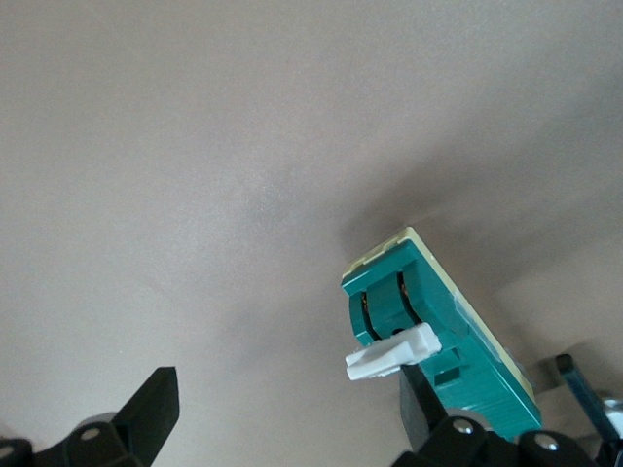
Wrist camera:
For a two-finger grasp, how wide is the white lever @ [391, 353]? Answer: Roughly 1.3 centimetres.
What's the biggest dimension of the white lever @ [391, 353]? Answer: Roughly 4.1 centimetres.
